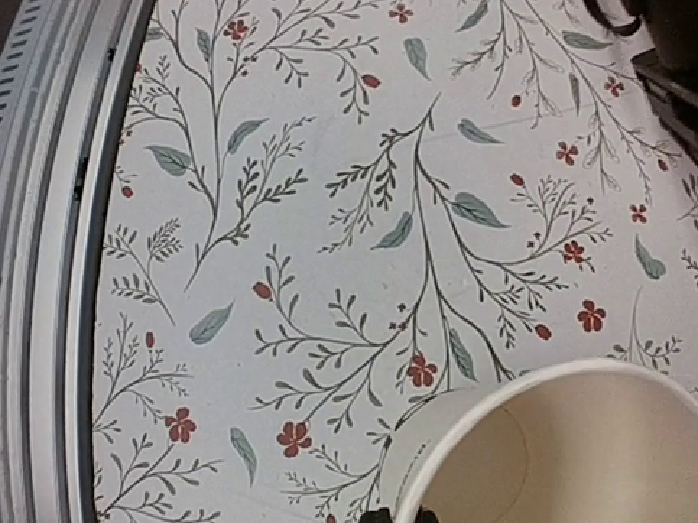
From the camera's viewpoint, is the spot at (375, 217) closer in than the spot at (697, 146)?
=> No
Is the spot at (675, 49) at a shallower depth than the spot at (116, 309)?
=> Yes
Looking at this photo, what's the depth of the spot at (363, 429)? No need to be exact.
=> 237 mm
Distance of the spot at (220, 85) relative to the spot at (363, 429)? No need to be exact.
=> 211 mm
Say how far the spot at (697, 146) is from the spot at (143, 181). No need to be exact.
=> 280 mm
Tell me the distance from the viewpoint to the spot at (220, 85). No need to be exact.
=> 278 mm
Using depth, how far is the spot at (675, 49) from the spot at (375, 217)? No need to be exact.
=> 166 mm
